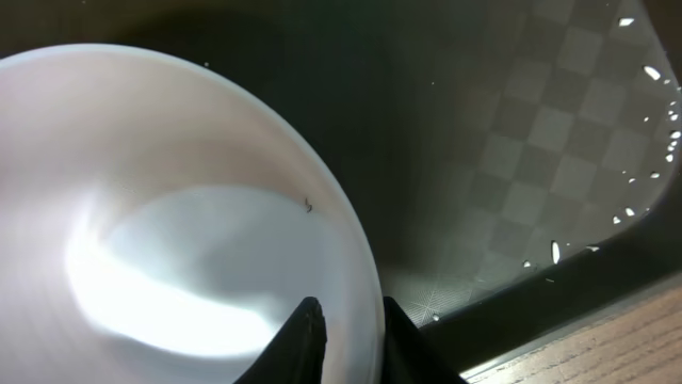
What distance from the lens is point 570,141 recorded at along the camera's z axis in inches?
4.18

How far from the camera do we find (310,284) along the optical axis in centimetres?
10.1

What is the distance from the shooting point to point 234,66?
10.9 cm

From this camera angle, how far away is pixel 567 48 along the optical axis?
0.338 feet

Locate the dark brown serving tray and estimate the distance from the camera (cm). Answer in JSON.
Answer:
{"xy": [512, 160], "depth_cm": 10.8}

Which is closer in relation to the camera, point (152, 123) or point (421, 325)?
point (152, 123)

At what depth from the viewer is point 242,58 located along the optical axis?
109 mm

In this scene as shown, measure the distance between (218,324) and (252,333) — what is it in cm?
1.1

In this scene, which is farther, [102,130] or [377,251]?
[377,251]

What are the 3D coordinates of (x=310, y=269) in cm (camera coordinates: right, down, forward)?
(-1.0, 2.2, 10.1)

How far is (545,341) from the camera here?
10.1cm

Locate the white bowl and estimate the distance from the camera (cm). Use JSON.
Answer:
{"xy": [160, 235], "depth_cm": 10.6}

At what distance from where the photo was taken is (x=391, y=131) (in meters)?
0.109

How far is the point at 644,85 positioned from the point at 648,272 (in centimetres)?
5.5

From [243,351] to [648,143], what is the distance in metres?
0.141

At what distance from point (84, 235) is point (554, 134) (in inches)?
5.80

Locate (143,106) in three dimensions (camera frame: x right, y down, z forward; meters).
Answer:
(-0.051, -0.022, 0.088)

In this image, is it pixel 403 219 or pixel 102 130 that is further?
pixel 403 219

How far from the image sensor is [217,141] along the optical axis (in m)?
0.096
